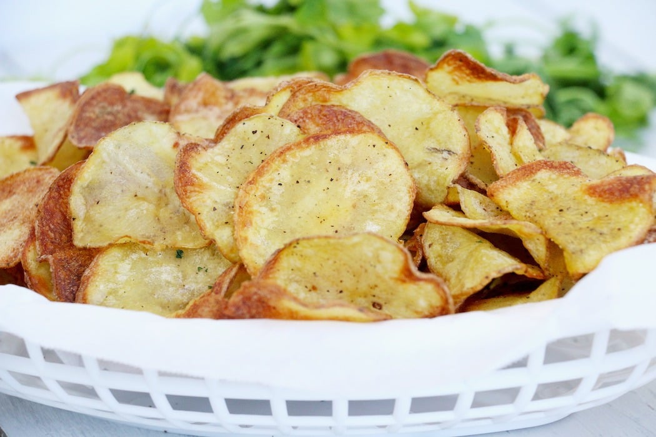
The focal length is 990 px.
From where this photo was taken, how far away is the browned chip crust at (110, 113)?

about 35.6 cm

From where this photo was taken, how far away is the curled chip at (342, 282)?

about 25.7 cm

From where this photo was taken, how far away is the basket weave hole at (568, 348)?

about 26.9 cm

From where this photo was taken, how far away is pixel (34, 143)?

about 37.1 cm

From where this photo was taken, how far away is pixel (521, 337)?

about 23.4 cm

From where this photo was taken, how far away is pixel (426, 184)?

about 29.5 cm

